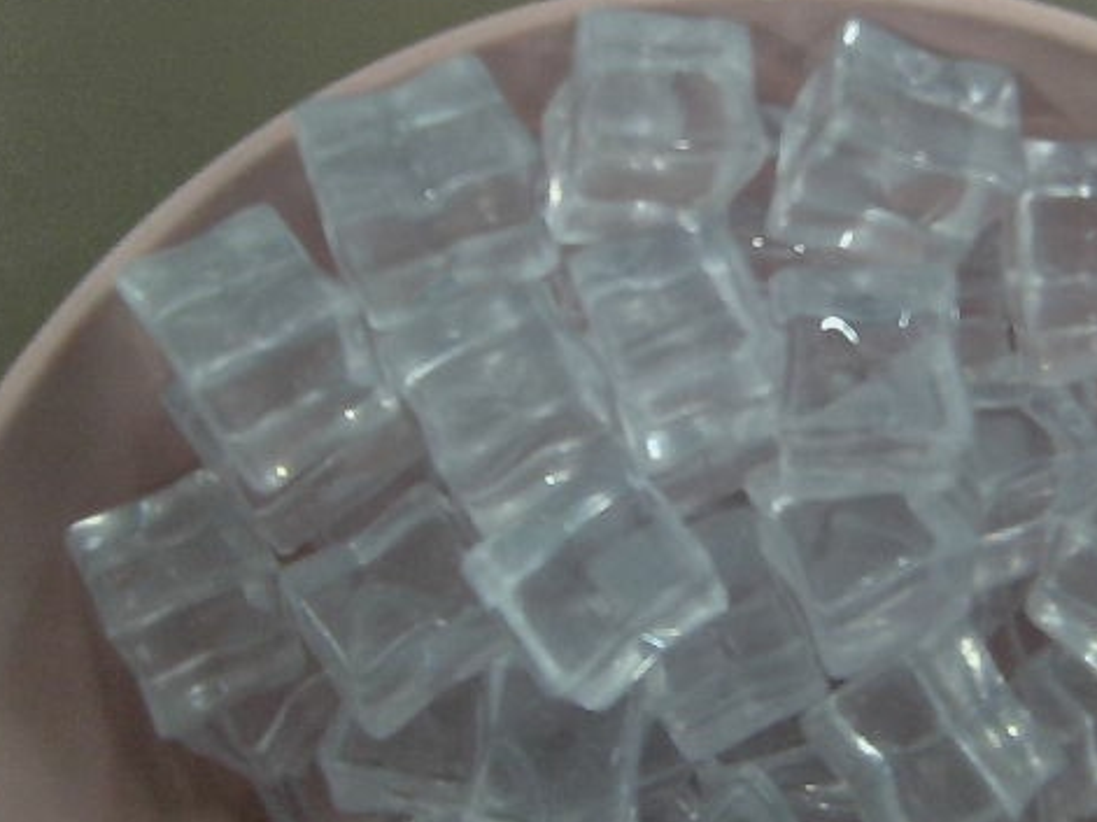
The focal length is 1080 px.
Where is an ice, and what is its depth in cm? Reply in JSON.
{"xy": [900, 150], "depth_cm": 13.2}
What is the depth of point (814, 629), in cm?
13.8
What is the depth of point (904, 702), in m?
0.140
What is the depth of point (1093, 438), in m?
0.138
